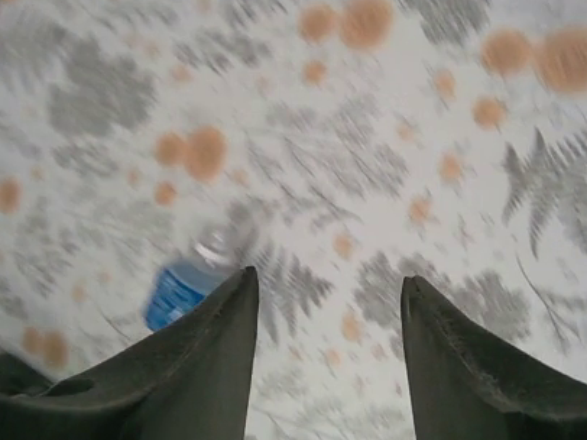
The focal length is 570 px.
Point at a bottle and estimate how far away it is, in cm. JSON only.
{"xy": [193, 277], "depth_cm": 41.7}
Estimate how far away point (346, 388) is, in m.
0.405
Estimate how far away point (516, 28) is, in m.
0.359
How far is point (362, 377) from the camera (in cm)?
39.9
